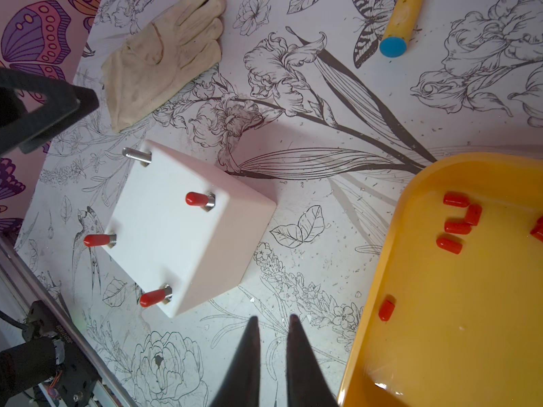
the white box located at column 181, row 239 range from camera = 0.186 m.
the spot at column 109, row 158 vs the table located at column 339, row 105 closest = The table located at column 339, row 105.
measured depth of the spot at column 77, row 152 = 0.427 m.
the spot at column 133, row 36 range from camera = 0.394 m.
